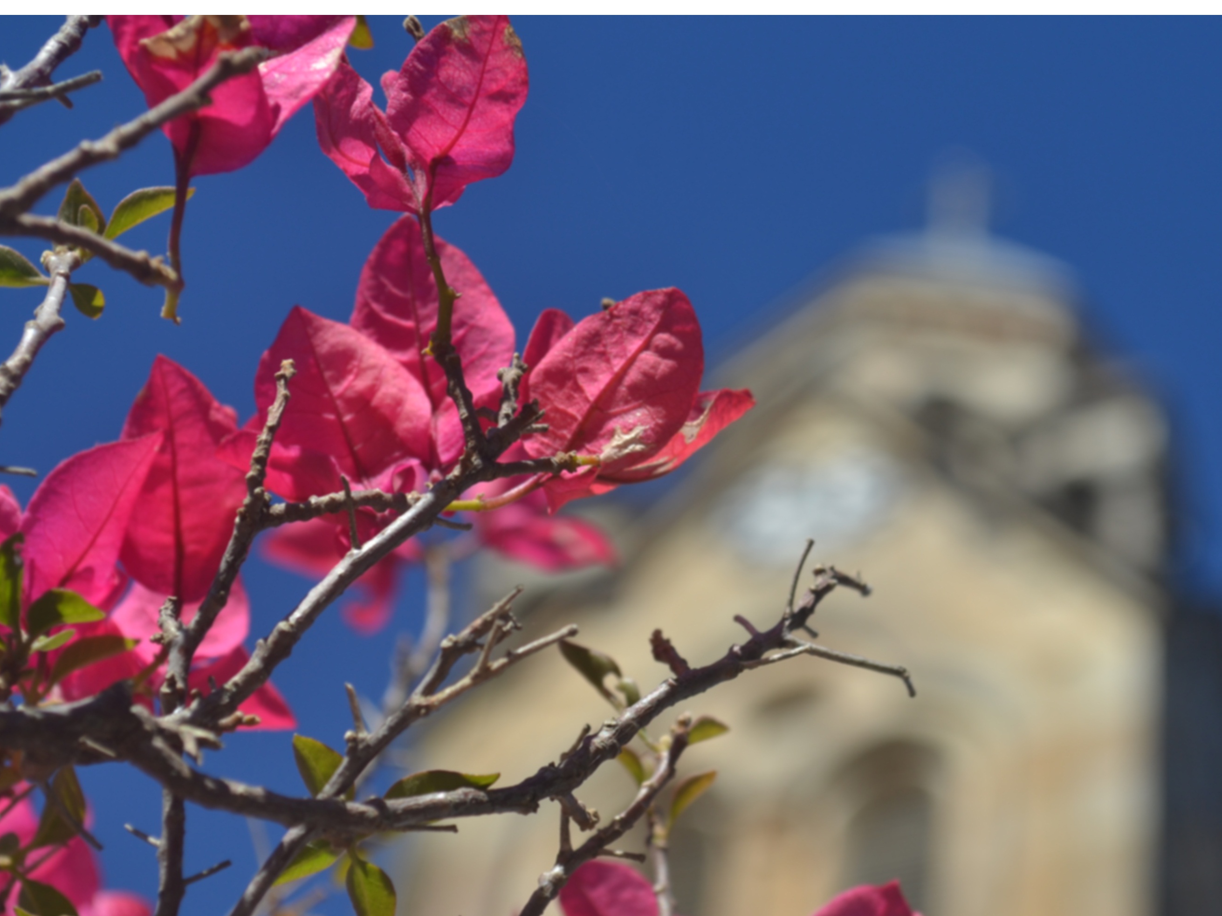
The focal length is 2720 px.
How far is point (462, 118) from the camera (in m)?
0.489
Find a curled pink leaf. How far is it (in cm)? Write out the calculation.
Pixel: (182, 484)
Edge pixels: (179, 596), (182, 369)
Span in the image = sqrt((182 - 179)^2 + (596 - 369)^2) = 227 px
Real span ≈ 4.3 cm
Depth = focal length * real span / span in the image = 2720 * 4.3 / 227 = 51.5 cm
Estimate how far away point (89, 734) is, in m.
0.434
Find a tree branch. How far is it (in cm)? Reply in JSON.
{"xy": [69, 164], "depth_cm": 44.1}
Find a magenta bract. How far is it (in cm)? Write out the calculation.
Pixel: (236, 97)
Edge pixels: (132, 78), (332, 71)
Span in the image = sqrt((332 - 132)^2 + (78 - 71)^2) = 200 px
Real span ≈ 3.5 cm
Depth = focal length * real span / span in the image = 2720 * 3.5 / 200 = 47.6 cm
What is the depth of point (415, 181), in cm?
49.4
